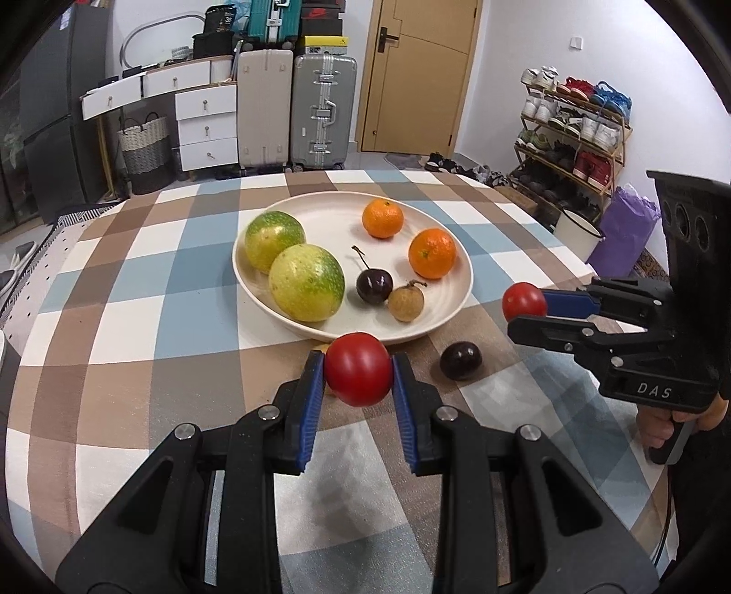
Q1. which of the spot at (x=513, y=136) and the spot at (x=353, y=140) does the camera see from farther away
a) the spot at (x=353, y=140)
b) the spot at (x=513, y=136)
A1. a

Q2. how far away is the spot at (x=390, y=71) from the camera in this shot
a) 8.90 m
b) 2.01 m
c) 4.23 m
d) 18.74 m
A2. b

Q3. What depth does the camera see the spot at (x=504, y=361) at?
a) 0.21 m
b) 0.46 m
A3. a

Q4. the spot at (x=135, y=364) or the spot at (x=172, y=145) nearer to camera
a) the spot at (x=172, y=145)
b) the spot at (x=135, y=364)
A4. b

